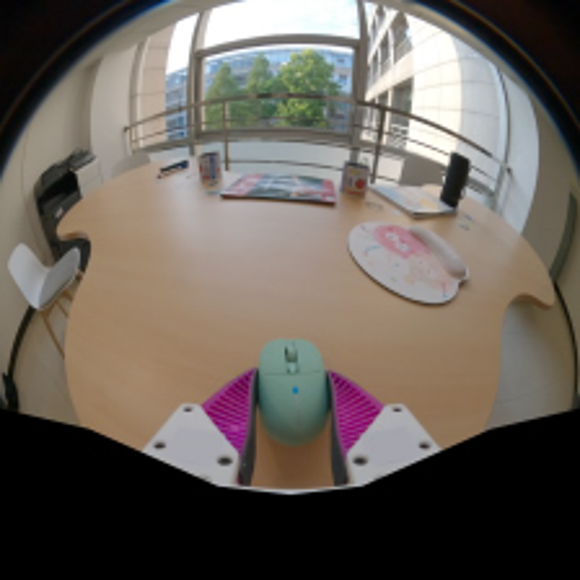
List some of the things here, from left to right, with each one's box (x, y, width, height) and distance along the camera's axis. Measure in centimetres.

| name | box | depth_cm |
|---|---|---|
| white chair | [111, 153, 39, 26] | 121.0 |
| magazine | [223, 173, 114, 32] | 55.8 |
| mug | [342, 163, 28, 34] | 50.2 |
| magazine | [370, 184, 86, 34] | 55.1 |
| white chair | [399, 155, 46, 31] | 116.3 |
| black cylindrical speaker | [440, 153, 31, 54] | 54.0 |

